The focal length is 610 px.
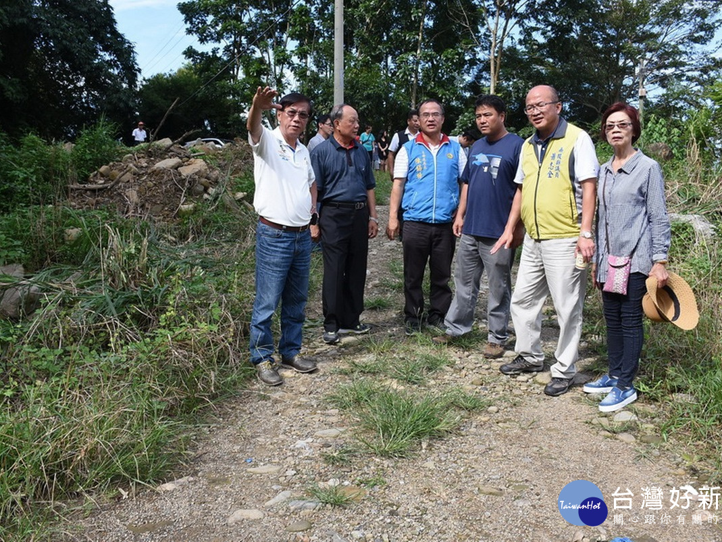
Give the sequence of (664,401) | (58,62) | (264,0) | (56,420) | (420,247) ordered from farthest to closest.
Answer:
1. (264,0)
2. (58,62)
3. (420,247)
4. (664,401)
5. (56,420)

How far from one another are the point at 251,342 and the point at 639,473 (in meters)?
2.39

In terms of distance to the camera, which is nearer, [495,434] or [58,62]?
[495,434]

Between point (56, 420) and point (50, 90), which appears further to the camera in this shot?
point (50, 90)

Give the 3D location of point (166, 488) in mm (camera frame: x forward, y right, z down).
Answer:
(2808, -891, 998)

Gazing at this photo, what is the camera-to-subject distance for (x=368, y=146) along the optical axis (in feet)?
45.2

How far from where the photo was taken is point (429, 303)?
5.24m

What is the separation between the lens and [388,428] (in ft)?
10.8

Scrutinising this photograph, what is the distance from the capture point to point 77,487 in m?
2.72

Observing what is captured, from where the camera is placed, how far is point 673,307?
3340 mm

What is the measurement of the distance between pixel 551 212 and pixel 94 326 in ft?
9.68

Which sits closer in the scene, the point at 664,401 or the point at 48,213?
the point at 664,401

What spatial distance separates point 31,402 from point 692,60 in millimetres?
27501

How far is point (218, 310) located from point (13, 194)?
4.61 m

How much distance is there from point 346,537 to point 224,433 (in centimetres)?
116

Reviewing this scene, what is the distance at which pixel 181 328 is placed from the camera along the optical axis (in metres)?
3.92

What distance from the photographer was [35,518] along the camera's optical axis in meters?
2.48

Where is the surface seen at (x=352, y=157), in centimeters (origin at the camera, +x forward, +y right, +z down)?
(466, -6, -86)

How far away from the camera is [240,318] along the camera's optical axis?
4615 mm

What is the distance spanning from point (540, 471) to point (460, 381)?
46.6 inches

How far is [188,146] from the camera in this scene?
10.9 meters

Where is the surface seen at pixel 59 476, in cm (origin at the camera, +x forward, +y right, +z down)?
(273, -135, 92)

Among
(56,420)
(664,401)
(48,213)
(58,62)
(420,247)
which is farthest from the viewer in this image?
(58,62)
